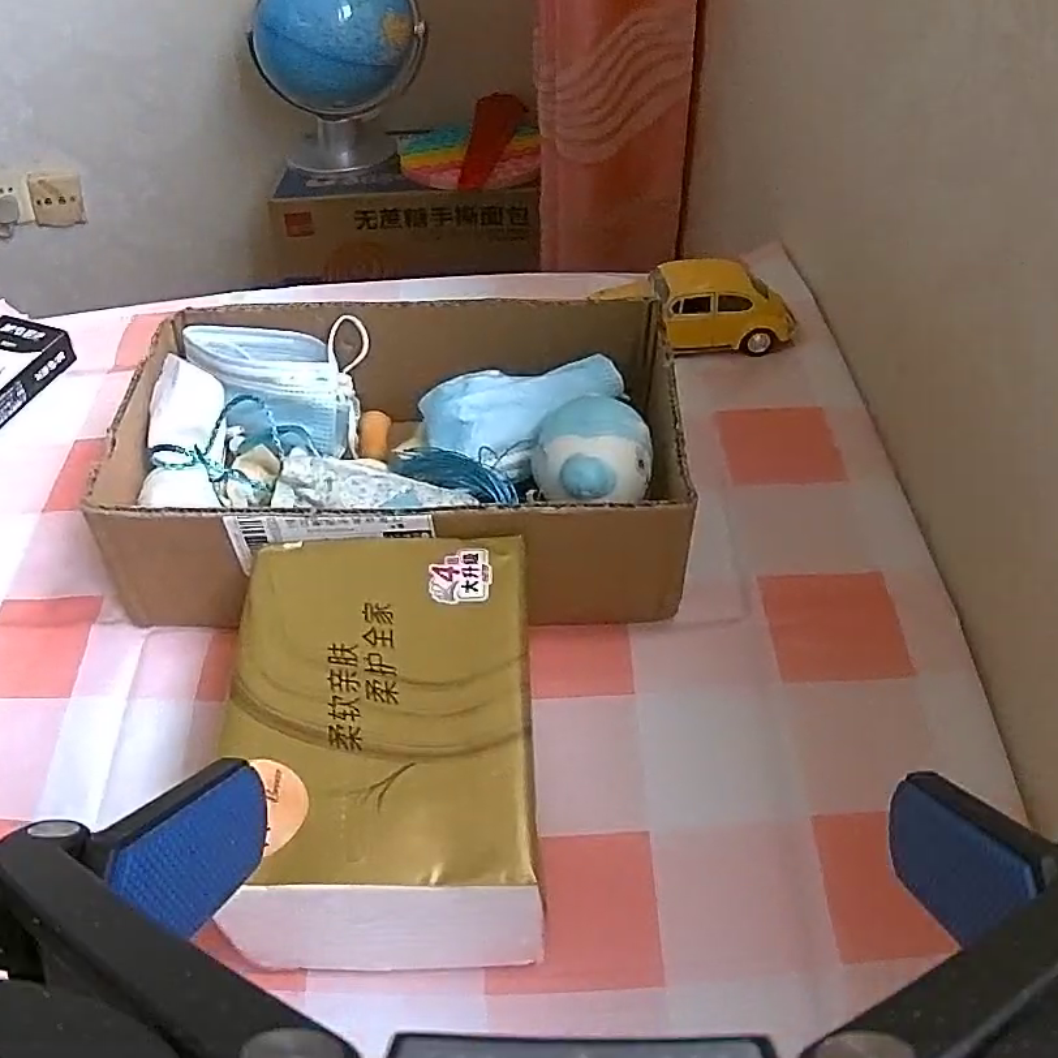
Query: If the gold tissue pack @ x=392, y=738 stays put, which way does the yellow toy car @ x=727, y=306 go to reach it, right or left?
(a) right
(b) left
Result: b
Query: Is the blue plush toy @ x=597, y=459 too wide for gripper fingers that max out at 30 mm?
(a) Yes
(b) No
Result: a
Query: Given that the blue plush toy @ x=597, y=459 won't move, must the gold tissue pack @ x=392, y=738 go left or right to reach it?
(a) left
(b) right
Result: b
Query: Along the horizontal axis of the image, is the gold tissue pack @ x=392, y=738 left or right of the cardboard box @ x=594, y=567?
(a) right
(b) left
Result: b
